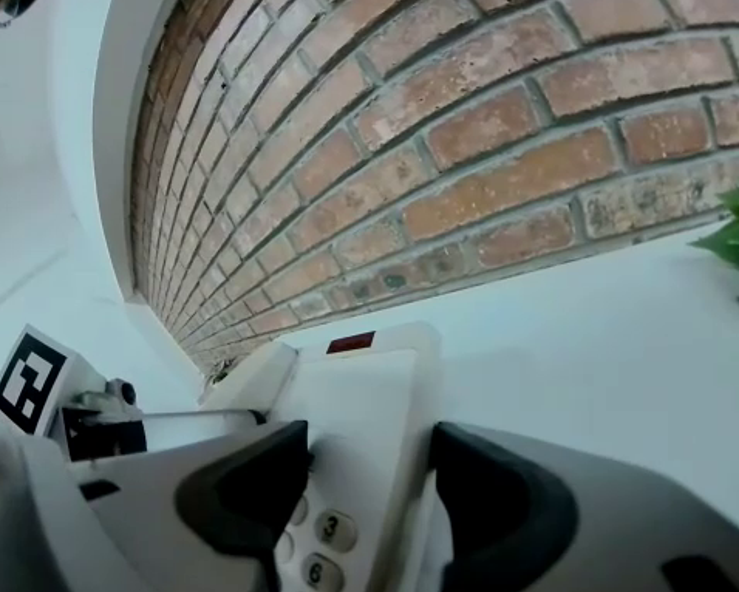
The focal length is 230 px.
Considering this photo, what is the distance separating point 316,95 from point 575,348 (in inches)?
13.74

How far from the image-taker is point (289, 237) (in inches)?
14.13

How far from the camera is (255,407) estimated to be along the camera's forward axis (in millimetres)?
130

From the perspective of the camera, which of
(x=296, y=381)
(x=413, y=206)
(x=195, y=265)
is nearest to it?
(x=296, y=381)

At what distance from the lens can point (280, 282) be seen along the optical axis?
1.419ft

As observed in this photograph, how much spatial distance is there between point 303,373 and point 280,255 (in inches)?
11.63

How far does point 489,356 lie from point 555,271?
122 mm

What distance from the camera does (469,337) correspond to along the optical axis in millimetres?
211

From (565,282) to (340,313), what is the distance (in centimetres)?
32.2

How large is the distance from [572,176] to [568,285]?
100 millimetres

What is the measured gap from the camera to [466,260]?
254 mm

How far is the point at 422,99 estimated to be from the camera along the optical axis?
186 millimetres

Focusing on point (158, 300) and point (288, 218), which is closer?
point (288, 218)

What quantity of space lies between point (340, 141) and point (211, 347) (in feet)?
3.616

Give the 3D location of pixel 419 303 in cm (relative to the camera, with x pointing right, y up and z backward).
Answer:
(6.7, -1.0, -30.7)

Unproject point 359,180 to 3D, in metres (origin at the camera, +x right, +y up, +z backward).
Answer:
(-0.012, 0.137, -0.261)

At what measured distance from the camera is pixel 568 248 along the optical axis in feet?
0.634

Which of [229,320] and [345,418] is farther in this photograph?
[229,320]

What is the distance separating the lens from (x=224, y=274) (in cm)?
52.6

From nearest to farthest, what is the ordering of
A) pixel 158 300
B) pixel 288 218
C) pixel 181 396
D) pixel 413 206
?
1. pixel 413 206
2. pixel 288 218
3. pixel 158 300
4. pixel 181 396

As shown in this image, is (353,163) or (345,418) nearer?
(345,418)

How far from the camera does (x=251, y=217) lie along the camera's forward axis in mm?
377

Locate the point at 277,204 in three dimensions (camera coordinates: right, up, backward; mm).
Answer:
(-141, 142, -336)
